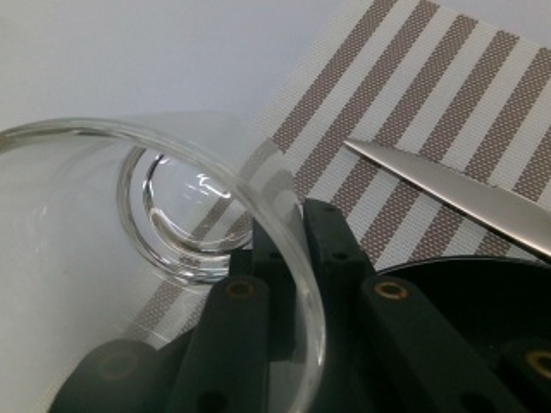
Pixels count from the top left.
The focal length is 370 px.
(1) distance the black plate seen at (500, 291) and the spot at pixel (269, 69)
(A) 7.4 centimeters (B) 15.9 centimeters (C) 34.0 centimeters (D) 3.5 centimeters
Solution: B
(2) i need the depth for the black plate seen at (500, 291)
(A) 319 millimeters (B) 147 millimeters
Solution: B
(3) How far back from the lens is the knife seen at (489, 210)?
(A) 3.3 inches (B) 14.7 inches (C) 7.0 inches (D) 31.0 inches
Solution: C
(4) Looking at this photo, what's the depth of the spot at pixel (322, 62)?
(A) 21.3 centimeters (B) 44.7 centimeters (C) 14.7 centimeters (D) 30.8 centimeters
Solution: A
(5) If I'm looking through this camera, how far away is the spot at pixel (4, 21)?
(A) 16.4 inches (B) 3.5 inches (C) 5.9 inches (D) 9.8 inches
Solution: D
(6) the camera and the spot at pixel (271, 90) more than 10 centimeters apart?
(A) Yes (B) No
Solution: A
